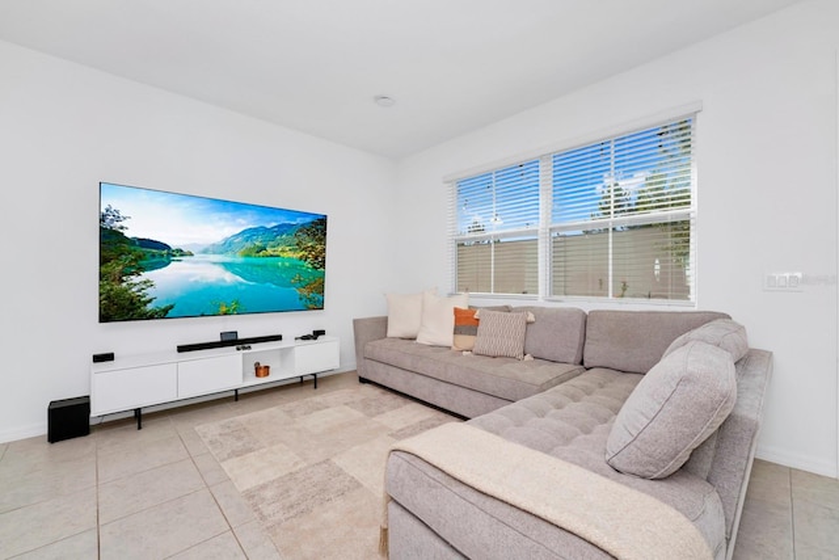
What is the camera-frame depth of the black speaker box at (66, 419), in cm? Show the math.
Edge pixels: (67, 398), (67, 440)
True span across the view ≈ 27.9 cm
Apparent span = 440 - 398 = 42 px
Focal length ≈ 370 px
Depth = focal length × true span / apparent span = 370 × 27.9 / 42 = 245.8 cm
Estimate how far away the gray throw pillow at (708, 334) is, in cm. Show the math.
Edge pixels: (670, 343), (749, 349)
True span across the view ≈ 33.3 cm
Apparent span = √((749 - 670)² + (349 - 343)²) = 79 px
Depth = focal length × true span / apparent span = 370 × 33.3 / 79 = 156.0 cm
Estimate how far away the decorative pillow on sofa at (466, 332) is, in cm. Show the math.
Edge pixels: (466, 307), (464, 351)
True span across the view ≈ 39.1 cm
Apparent span = √((466 - 464)² + (351 - 307)²) = 44 px
Depth = focal length × true span / apparent span = 370 × 39.1 / 44 = 328.8 cm
